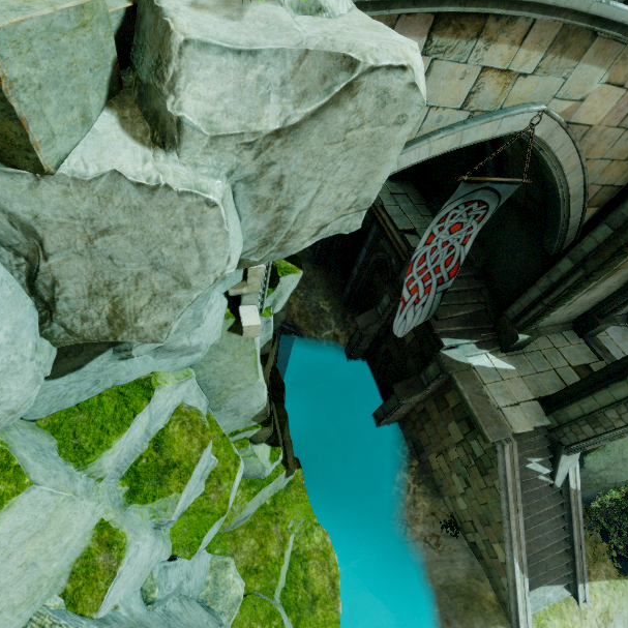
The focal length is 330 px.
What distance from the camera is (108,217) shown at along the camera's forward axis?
2.30 meters

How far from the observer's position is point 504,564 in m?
10.2

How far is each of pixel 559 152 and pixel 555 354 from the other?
8.34 m

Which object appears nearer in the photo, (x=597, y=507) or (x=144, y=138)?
(x=144, y=138)

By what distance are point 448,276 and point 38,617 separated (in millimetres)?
9743

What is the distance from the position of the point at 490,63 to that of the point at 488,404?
8943 millimetres

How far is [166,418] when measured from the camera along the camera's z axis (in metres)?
5.57

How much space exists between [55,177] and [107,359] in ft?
9.97

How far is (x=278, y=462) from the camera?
9.64 metres

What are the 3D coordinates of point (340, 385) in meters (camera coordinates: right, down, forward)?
(1.29, 3.44, 16.01)

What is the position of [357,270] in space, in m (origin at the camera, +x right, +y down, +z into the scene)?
(2.05, -2.06, 15.76)

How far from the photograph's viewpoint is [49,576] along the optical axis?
3.67m

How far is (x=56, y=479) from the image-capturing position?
3.62 meters

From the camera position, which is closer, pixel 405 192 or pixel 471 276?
pixel 471 276

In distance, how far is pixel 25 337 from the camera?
8.75ft

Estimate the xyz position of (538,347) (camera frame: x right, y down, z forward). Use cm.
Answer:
(834, 123, 1249)

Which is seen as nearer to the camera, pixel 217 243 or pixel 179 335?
pixel 217 243

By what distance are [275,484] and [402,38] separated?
33.0 feet

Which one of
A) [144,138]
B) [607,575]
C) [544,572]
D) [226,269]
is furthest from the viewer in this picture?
[607,575]

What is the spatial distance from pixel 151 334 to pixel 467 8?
555cm

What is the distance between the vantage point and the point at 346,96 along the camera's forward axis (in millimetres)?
2323

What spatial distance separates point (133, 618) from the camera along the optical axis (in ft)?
14.0

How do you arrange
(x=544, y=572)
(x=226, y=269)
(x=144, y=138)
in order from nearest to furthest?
1. (x=144, y=138)
2. (x=226, y=269)
3. (x=544, y=572)
